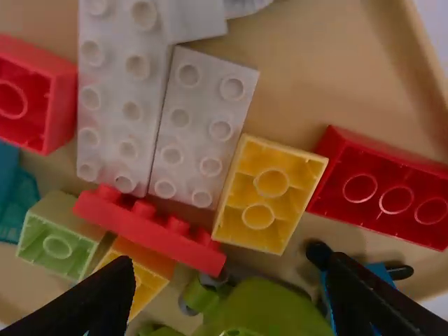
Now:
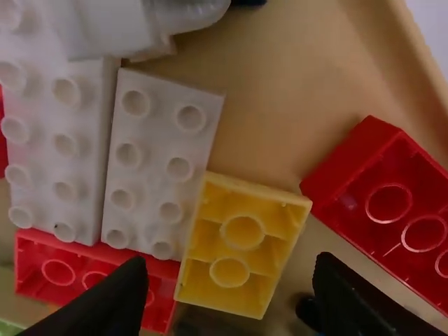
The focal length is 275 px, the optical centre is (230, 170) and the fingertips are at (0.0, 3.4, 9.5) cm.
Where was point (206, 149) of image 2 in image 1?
[243, 115]
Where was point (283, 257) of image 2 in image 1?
[302, 205]
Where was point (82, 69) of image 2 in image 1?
[150, 47]
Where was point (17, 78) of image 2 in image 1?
[97, 55]
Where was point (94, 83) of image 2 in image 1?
[158, 59]
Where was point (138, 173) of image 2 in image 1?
[187, 134]
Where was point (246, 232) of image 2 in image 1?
[273, 184]
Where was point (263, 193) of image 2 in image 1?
[291, 151]
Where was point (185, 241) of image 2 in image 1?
[224, 190]
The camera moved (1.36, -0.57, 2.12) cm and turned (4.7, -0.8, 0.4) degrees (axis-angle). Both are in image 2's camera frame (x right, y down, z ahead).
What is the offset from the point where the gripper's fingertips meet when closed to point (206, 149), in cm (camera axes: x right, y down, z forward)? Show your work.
In image 1: (243, 115)
Lens distortion: small
Without the rotation = (243, 115) rotated by (-4.7, 0.8, -0.4) degrees = (246, 138)
Shift in x = 246 - 206 = 40 px
Pixels from centre = 246 - 230 = 16 px
Depth = (focal length * move right - pixels from centre * move ahead) / shift = (275 * 1.36 - 16 * 2.12) / 40 = (374 - 33.92) / 40 = 340.08 / 40 = 8.5 cm
Right of the camera = (x - centre x) * depth / focal length = (206 - 230) * 8.5 / 275 = -0.7 cm
Down from the camera = (y - centre y) * depth / focal length = (149 - 170) * 8.5 / 275 = -0.6 cm
Offset = (right, down, depth) - fingertips = (-0.7, -0.6, 8.5) - (0.0, 3.4, 9.5) = (-0.7, -4.0, -1.0) cm
Would closing now pinch that exact spot? no
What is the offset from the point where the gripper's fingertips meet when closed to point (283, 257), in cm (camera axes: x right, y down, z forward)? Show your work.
In image 1: (302, 205)
Lens distortion: small
Without the rotation = (302, 205) rotated by (-4.7, 0.8, -0.4) degrees = (307, 228)
Shift in y = 228 - 257 = -29 px
Pixels from centre = 228 - 170 = 58 px
Depth = (focal length * move down - pixels from centre * move ahead) / shift = (275 * (-0.57) - 58 * 2.12) / (-29) = (-156.75 - 122.96) / (-29) = -279.71 / (-29) = 9.6 cm
Right of the camera = (x - centre x) * depth / focal length = (283 - 230) * 9.6 / 275 = 1.9 cm
Down from the camera = (y - centre y) * depth / focal length = (257 - 170) * 9.6 / 275 = 3.0 cm
Offset = (right, down, depth) - fingertips = (1.9, 3.0, 9.6) - (0.0, 3.4, 9.5) = (1.9, -0.4, 0.1) cm
Would closing now pinch that exact spot? yes
